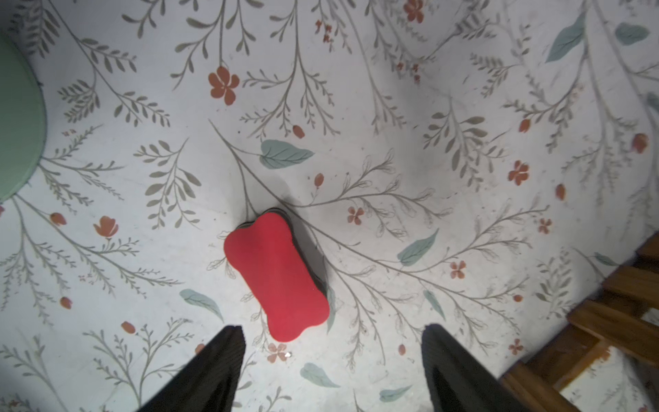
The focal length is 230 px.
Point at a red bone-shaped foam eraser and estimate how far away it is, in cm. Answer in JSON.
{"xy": [262, 252], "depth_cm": 12.7}
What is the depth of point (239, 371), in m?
0.094
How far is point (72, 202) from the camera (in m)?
0.131
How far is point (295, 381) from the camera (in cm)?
16.1
